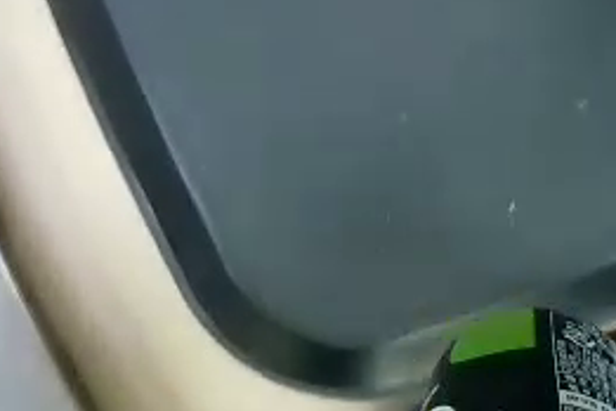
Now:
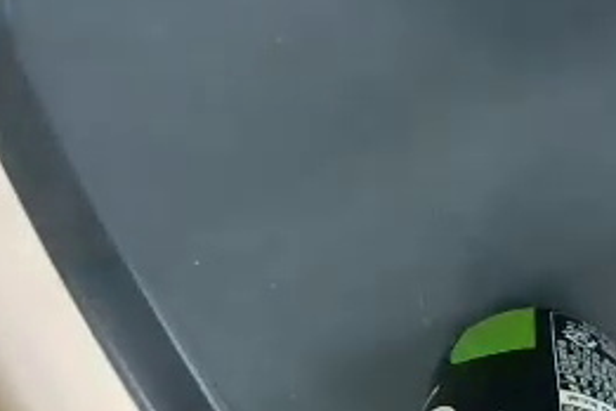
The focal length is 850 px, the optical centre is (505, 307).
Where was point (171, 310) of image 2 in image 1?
[152, 80]
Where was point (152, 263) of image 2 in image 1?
[141, 39]
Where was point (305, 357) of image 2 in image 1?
[260, 127]
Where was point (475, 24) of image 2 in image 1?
out of view
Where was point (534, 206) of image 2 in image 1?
[462, 21]
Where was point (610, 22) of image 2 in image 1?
out of view
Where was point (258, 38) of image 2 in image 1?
out of view
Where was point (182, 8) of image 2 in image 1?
out of view
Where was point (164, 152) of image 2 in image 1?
out of view
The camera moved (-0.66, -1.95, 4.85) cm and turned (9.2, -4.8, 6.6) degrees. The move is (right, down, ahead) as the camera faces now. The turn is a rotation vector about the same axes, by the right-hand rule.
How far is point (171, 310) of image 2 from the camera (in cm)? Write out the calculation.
In image 1: (152, 80)
Lens distortion: too large to triangulate
Depth by eye ≈ 21.5 cm
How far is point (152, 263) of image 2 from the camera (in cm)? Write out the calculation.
In image 1: (141, 39)
Lens distortion: too large to triangulate
Depth by eye ≈ 21.3 cm
